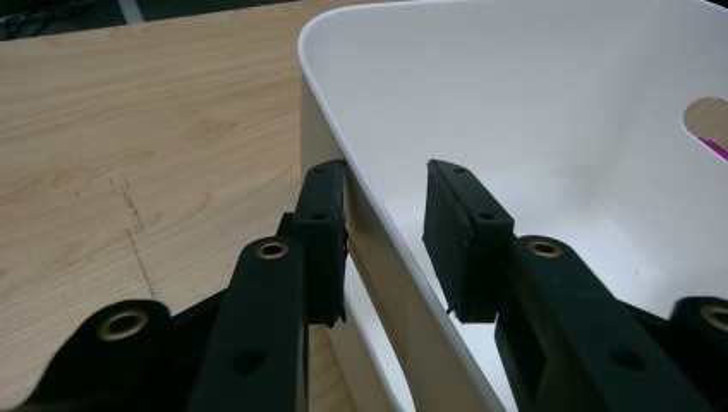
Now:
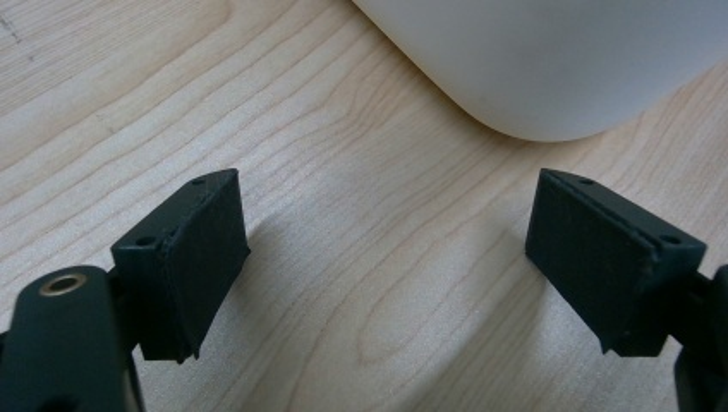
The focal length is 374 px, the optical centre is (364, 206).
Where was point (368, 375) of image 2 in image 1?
out of view
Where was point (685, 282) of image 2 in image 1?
on the gripper
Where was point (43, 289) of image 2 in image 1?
on the gripper
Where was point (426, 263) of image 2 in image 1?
out of view
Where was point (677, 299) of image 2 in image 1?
on the gripper
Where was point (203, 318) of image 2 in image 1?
on the gripper
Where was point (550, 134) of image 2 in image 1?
out of view
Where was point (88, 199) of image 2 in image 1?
out of view
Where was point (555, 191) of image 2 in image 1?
on the gripper
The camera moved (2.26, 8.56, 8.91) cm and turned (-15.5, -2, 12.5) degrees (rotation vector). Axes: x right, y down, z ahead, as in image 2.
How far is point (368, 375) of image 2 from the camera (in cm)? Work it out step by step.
In image 1: out of view, so can't triangulate
Depth ~ 10.6 cm
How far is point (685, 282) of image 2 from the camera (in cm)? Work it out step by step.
In image 1: it moves with the camera, so can't triangulate
Depth ~ 7.0 cm
